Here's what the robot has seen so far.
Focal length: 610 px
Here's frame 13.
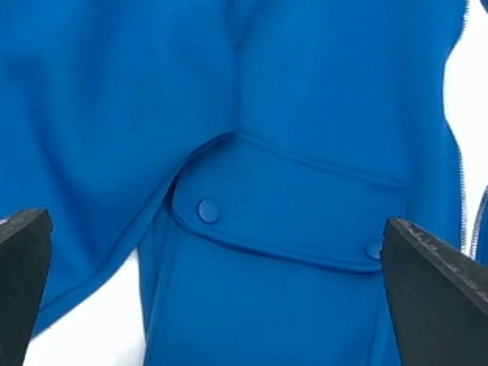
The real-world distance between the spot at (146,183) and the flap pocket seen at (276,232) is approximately 9.1 cm.
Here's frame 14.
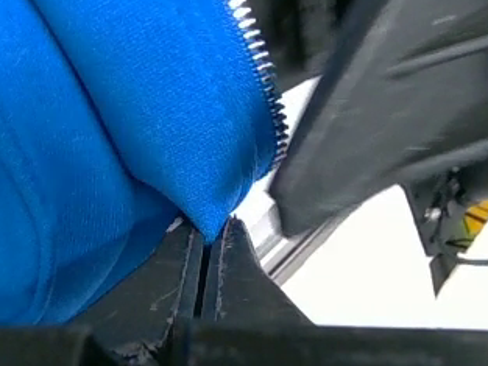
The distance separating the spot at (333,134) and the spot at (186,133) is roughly 3.0 cm.
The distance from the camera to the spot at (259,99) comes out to 12.5 cm.
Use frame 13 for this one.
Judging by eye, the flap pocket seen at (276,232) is 38.5 cm from the camera.
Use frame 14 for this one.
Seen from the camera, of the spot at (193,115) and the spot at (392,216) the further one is the spot at (392,216).
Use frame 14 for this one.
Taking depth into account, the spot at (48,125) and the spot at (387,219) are 37.1 cm apart.
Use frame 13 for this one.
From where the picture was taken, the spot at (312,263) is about 39.2 cm away.
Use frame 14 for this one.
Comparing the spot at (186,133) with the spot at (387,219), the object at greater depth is the spot at (387,219).
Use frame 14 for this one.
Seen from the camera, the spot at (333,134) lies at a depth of 10.6 cm.
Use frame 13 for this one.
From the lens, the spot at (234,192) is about 37.4 cm away.
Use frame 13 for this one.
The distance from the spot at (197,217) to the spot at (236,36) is 11.9 cm.
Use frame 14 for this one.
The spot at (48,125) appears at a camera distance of 12.6 cm.
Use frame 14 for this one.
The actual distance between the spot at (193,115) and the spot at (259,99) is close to 1.4 cm.
